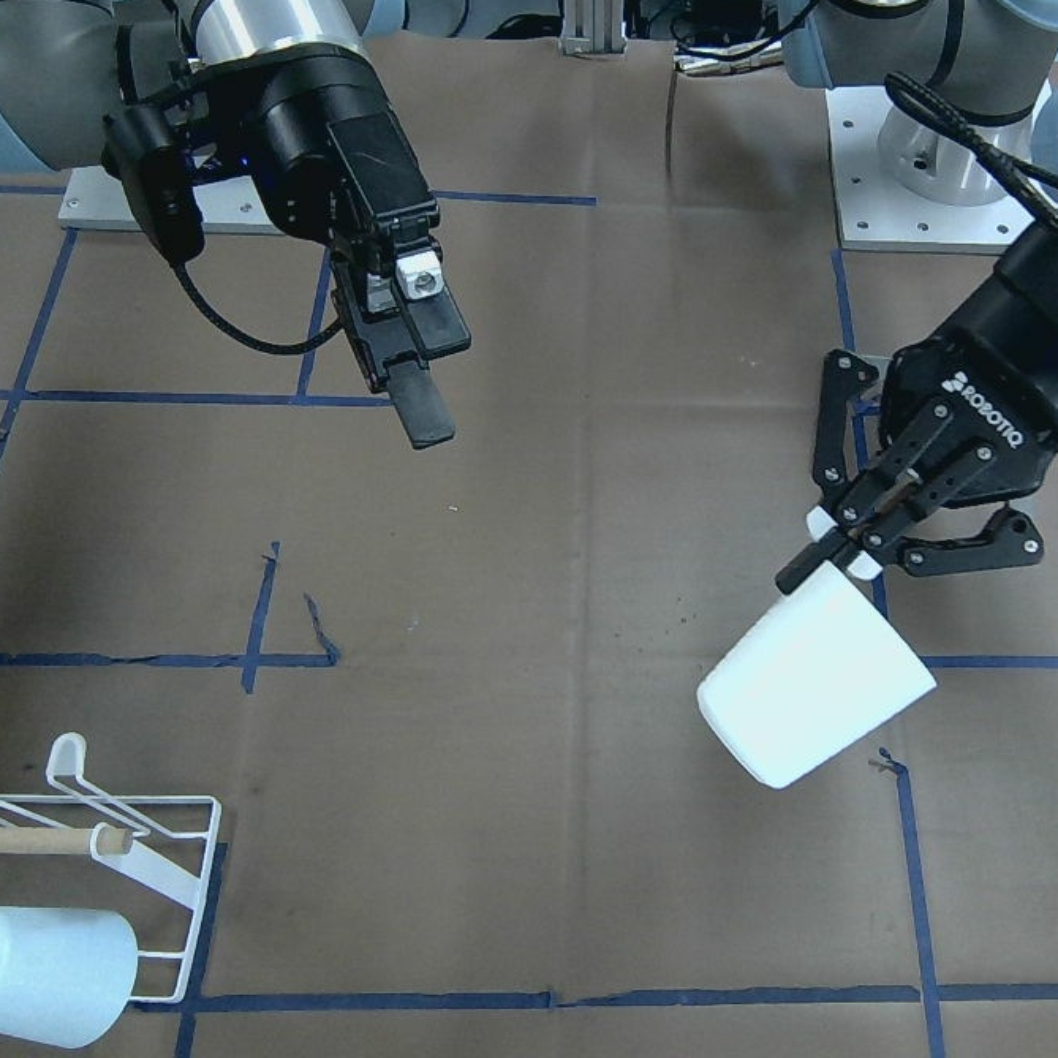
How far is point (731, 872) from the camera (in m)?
0.780
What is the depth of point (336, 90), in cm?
50.1
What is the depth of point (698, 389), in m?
0.987
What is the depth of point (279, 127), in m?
0.495
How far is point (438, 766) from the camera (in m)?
0.805
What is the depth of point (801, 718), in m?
0.457
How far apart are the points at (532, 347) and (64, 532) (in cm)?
41.5
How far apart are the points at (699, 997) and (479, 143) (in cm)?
82.8
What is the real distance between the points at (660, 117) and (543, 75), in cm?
13.9
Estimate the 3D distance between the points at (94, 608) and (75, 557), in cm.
4.7
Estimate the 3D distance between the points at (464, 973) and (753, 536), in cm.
39.4
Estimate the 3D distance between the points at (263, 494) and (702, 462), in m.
0.368
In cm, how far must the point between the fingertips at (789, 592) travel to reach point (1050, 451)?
12.5
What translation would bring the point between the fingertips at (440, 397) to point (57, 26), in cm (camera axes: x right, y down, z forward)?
-23.0, -21.2, 10.2
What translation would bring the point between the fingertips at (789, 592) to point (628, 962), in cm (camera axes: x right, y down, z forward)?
-8.1, 27.3, 25.9
